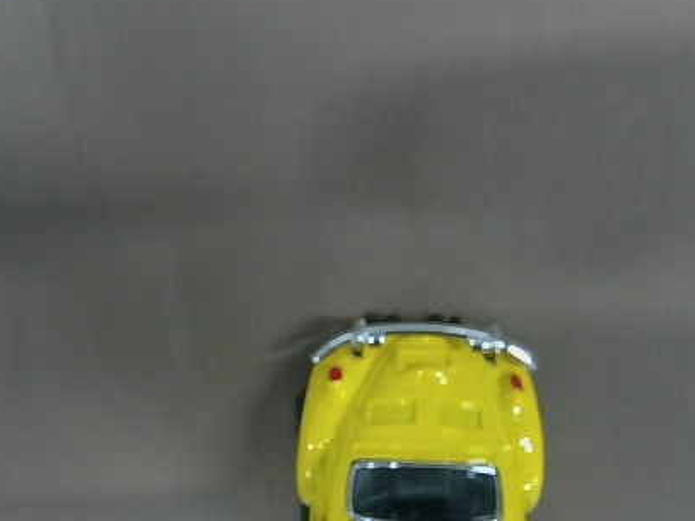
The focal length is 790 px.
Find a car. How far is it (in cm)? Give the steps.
Position in the image: (420, 439)
Opposite edges: (308, 515), (526, 515)
Apparent size = 526 - 308 = 218 px
Actual size ≈ 3.8 cm
Depth = focal length · actual size / apparent size = 790 · 3.8 / 218 = 13.8 cm
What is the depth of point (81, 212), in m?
0.148
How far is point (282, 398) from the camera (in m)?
0.160
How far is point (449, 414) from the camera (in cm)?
14.0
